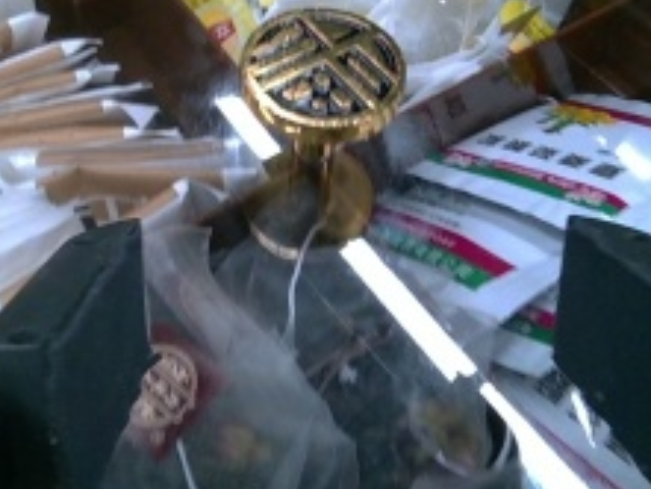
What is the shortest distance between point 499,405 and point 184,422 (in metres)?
0.06

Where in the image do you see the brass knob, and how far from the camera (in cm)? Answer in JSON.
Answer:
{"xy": [325, 75], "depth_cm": 12.3}

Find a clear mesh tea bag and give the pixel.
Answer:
[263,446]

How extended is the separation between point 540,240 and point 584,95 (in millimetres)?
85

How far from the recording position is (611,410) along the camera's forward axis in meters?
0.09

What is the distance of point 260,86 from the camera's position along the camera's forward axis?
0.12 metres

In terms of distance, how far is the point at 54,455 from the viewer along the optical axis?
0.214ft

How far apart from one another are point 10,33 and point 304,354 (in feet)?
0.42

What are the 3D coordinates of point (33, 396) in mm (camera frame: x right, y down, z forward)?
(-29, 15, 63)

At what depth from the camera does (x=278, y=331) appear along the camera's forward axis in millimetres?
126

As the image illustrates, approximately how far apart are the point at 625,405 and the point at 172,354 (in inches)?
2.98

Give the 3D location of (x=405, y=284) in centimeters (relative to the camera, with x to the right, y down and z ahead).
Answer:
(1.6, 0.8, 13.3)

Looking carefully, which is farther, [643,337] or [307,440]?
[307,440]

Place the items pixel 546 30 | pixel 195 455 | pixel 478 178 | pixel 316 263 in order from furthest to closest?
pixel 546 30 → pixel 478 178 → pixel 316 263 → pixel 195 455

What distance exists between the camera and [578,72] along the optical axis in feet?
0.68

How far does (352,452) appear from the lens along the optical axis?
0.386 feet

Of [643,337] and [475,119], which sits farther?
[475,119]

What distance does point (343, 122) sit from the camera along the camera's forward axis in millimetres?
118

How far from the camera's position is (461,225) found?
0.536ft
